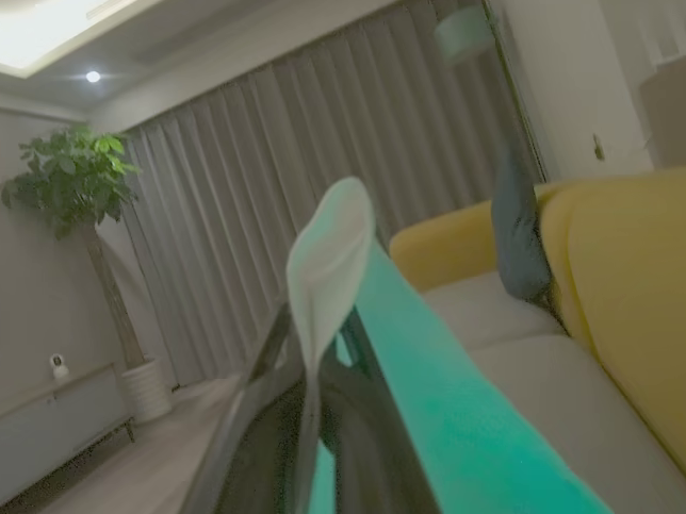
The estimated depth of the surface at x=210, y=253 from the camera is 3.9 m.
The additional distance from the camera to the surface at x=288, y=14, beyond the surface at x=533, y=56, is 1.0 m.
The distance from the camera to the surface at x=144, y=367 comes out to 3.3 m.
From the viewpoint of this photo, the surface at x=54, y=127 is 3.6 m away.
